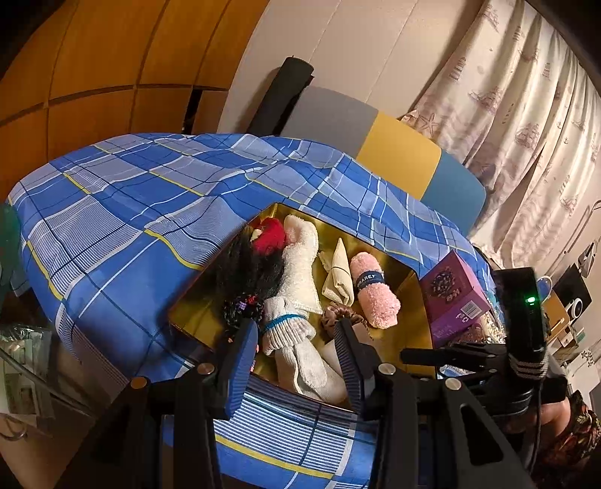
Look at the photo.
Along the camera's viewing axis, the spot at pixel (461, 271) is 0.267 m out.
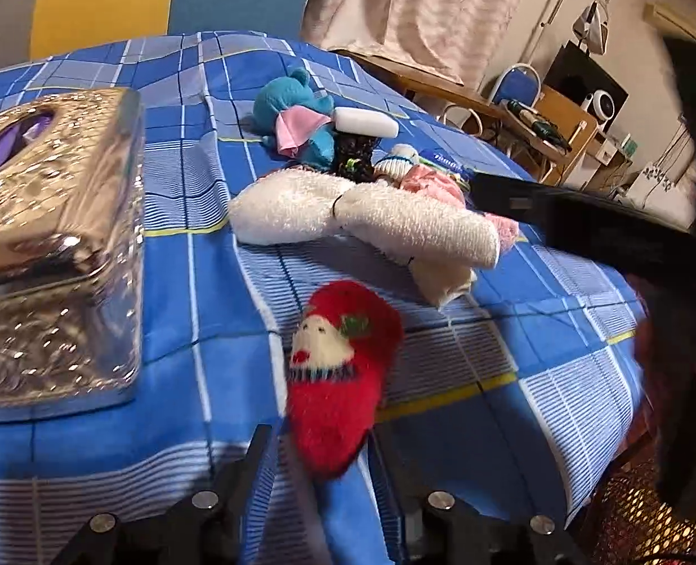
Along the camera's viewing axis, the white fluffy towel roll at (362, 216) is 0.210 m out.
